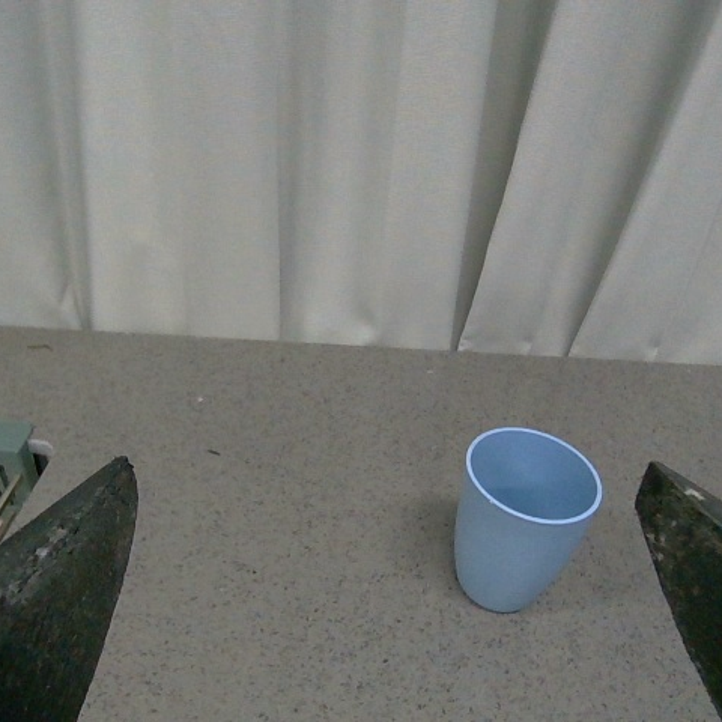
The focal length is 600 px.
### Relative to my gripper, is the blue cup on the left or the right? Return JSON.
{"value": "right"}

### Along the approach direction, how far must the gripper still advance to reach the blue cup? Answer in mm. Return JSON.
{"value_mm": 227}

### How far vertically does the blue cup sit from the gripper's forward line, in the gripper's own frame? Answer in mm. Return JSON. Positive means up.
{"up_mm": -214}

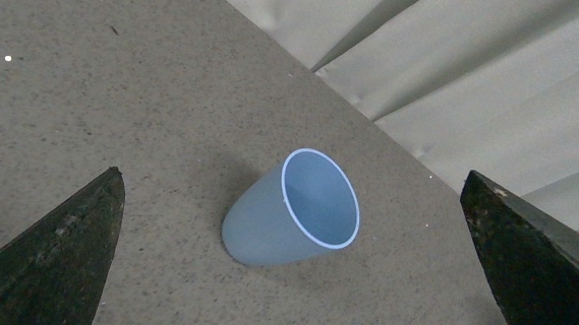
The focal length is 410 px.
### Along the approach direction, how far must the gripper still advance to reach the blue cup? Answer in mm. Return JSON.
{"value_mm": 126}

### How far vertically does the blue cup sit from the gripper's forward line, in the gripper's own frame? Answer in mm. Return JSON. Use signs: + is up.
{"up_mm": -145}

